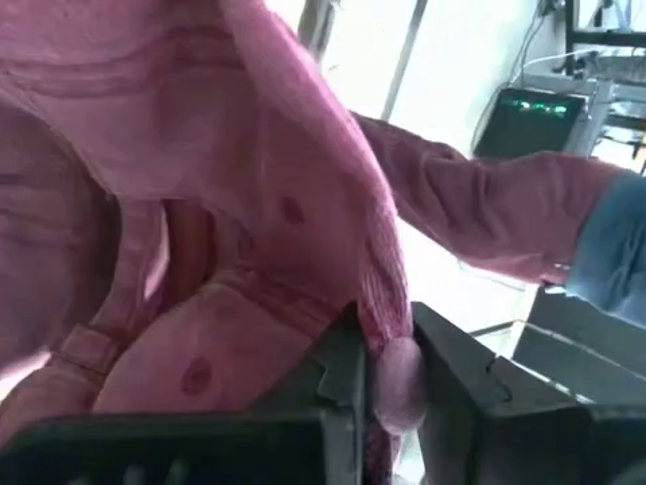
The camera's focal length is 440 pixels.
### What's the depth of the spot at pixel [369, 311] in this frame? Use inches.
~3.4 in

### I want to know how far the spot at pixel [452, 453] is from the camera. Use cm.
~6.9 cm

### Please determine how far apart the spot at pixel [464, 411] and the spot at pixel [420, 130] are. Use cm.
~208.5 cm

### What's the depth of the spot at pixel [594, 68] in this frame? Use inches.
~108.6 in

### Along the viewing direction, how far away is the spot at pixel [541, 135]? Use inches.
~94.4 in

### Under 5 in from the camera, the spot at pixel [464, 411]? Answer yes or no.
Yes

